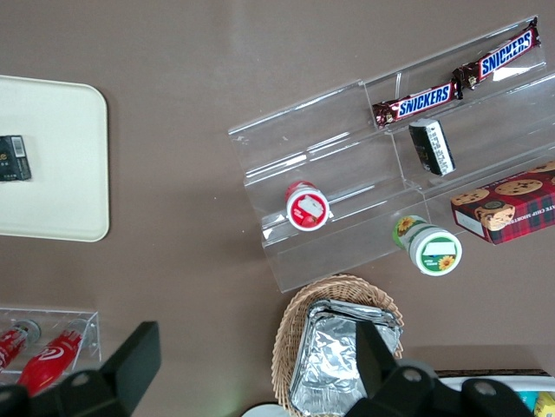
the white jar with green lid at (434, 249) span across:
46mm
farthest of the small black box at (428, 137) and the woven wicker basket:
the woven wicker basket
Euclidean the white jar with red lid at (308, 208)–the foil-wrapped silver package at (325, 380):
324mm
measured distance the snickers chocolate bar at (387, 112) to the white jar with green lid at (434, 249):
223mm
